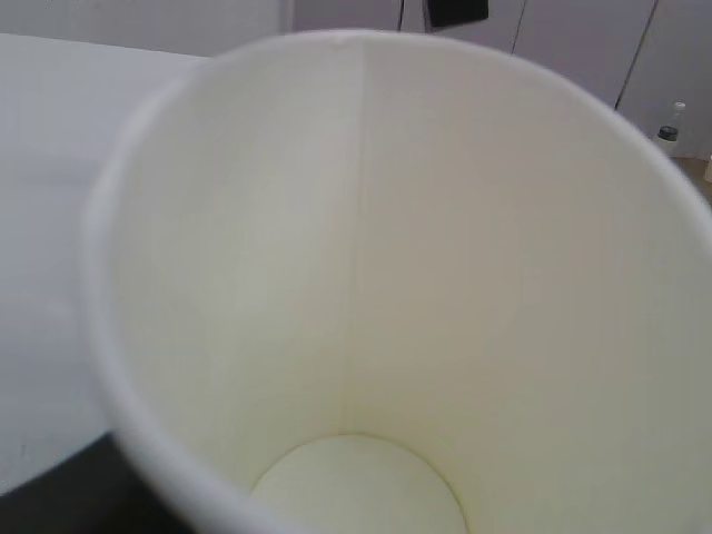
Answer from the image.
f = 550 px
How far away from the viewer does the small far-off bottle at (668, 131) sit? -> 1.190 m
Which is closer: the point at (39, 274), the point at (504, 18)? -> the point at (39, 274)
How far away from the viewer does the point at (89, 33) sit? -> 0.637 m
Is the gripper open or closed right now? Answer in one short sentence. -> I can't tell whether the gripper is open or closed, because its jaws aren't clearly visible.
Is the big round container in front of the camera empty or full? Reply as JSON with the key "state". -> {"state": "empty"}
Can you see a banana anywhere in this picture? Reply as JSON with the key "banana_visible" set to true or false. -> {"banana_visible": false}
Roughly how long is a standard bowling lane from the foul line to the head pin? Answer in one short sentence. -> A standard bowling lane is about 18.3 metres (60 feet) from the foul line to the head pin.
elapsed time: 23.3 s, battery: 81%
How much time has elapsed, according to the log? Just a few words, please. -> 23.3 seconds
